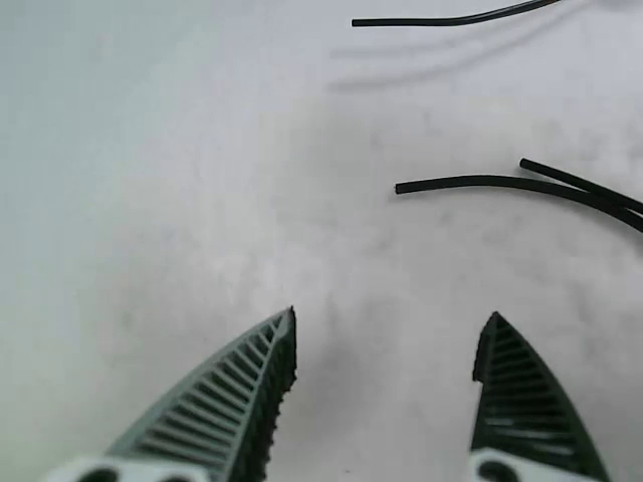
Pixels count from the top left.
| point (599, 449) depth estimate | 138 mm |
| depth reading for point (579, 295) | 152 mm |
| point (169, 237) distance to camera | 190 mm |
